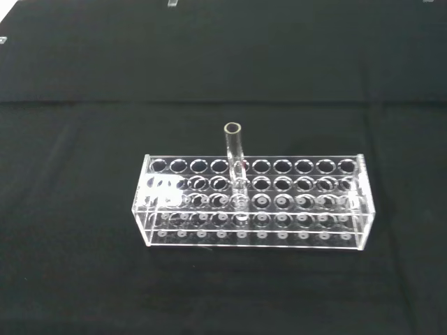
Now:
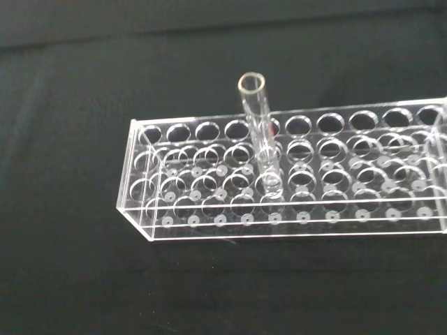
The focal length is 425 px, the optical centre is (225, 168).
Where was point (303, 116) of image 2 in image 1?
[265, 160]
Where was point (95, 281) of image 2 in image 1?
[103, 271]
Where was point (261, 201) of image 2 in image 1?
[233, 214]
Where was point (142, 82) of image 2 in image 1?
[150, 134]
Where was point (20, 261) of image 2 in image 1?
[45, 255]
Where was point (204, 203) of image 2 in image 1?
[192, 215]
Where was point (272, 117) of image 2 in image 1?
[244, 159]
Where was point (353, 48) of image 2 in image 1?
[305, 123]
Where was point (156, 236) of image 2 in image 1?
[152, 241]
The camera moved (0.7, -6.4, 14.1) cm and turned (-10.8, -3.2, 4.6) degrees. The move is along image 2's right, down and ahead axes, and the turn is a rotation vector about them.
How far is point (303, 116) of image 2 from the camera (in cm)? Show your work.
Same point in image 1: (265, 160)
Lens distortion: small
With the camera's turn undone = (265, 160) rotated by (10.8, 3.2, -4.6) degrees = (286, 74)
Shift in y = 74 - 116 = -42 px
Pixels from centre = 74 - 168 = -94 px
Depth = (focal length · move down - pixels from centre · move ahead) / shift = (425 · (-6.4) - (-94) · 14.1) / (-42) = (-2720 - (-1325.4)) / (-42) = -1394.6 / (-42) = 33.2 cm
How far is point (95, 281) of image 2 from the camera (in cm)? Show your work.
Same point in image 1: (103, 271)
Lens distortion: small
With the camera's turn undone = (103, 271) rotated by (10.8, 3.2, -4.6) degrees = (137, 196)
Shift in y = 196 - 281 = -85 px
Pixels from centre = 196 - 168 = 28 px
Depth = (focal length · move down - pixels from centre · move ahead) / shift = (425 · (-6.4) - 28 · 14.1) / (-85) = (-2720 - 394.8) / (-85) = -3114.8 / (-85) = 36.6 cm
